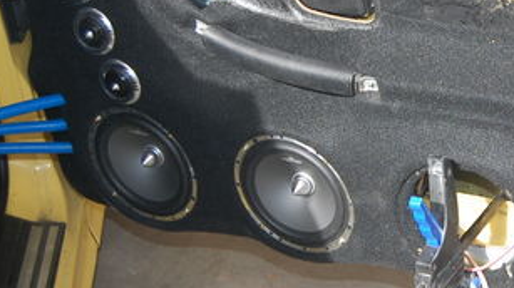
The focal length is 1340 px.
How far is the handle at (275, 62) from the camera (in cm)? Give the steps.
Edges: (194, 31), (378, 93)
True span ≈ 21.3 cm
Span in pixels = √((378 − 194)² + (93 − 31)²) = 194 px
Depth = focal length × true span / span in pixels = 1340 × 21.3 / 194 = 147.1 cm
